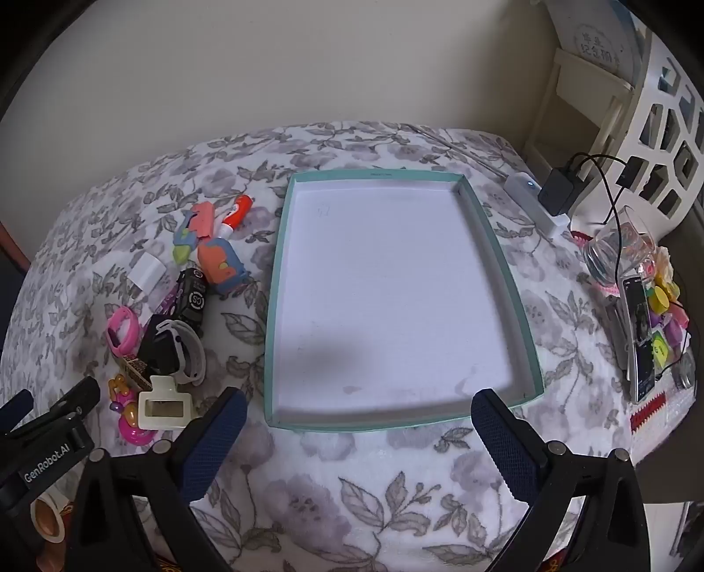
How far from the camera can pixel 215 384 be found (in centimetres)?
22.0

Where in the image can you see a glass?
(616,251)

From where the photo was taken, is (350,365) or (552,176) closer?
(350,365)

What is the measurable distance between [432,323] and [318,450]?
0.151m

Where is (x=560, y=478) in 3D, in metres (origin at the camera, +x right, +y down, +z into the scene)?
(0.054, 0.045, 0.046)

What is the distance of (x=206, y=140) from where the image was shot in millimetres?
447

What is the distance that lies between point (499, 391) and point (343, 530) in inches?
7.14

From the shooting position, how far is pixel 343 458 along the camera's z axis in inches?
7.62

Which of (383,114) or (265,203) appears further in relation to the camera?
(383,114)

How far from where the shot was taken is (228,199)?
1.095 feet

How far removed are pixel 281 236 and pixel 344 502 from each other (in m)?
0.252

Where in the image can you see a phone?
(640, 335)

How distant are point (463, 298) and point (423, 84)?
45.7cm

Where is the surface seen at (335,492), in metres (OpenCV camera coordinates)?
(-0.017, 0.144, 0.179)

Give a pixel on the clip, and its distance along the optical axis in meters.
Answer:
[166,407], 0.182 meters

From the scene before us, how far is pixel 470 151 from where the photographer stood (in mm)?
404

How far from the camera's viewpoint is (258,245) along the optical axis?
0.963 feet

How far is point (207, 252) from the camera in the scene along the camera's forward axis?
264 mm

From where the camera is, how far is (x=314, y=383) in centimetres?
22.1

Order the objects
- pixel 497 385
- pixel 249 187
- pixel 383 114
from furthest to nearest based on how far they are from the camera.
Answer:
pixel 383 114, pixel 249 187, pixel 497 385
